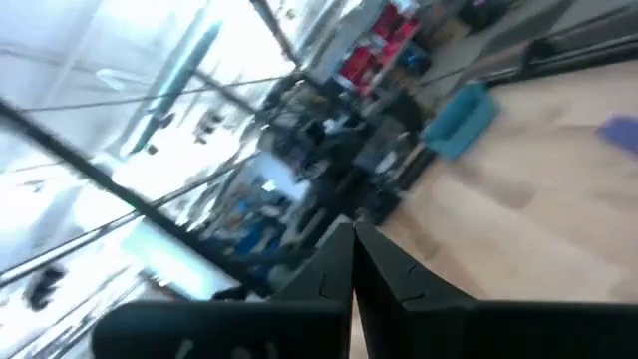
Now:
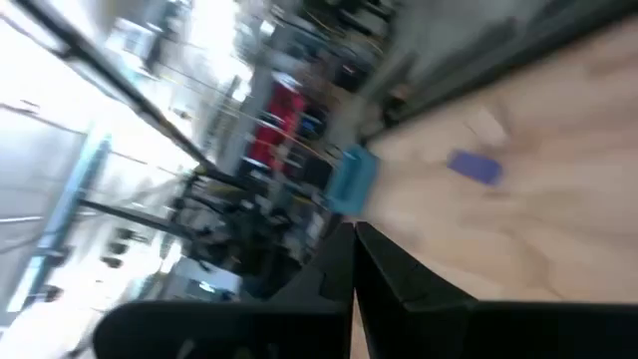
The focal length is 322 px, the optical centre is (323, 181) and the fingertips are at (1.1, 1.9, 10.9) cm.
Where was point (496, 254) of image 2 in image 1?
[625, 235]
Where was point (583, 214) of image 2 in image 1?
out of view
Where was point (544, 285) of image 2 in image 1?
out of view
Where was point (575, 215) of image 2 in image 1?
out of view
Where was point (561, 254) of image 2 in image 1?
out of view
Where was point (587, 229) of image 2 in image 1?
out of view
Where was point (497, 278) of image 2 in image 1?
[616, 258]
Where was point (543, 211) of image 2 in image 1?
out of view
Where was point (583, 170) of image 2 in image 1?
out of view
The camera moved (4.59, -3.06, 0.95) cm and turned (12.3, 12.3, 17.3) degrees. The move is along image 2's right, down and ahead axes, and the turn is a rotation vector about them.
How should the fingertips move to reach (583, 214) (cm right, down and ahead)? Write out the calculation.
In image 1: out of view, so can't triangulate
Estimated depth: about 23.3 cm
Right of the camera: about 19.1 cm
Down from the camera: about 2.4 cm
From the fingertips = (right, down, depth) - fingertips = (19.1, 2.4, 23.3) - (1.1, 1.9, 10.9) = (18.0, 0.5, 12.4) cm
Between the fingers? no
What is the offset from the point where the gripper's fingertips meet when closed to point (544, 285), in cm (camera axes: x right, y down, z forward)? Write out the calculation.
In image 1: out of view, so can't triangulate
Estimated depth: about 24.1 cm
Right of the camera: about 16.8 cm
Down from the camera: about 7.9 cm
From the fingertips = (right, down, depth) - fingertips = (16.8, 7.9, 24.1) - (1.1, 1.9, 10.9) = (15.7, 6.0, 13.2) cm
Between the fingers? no
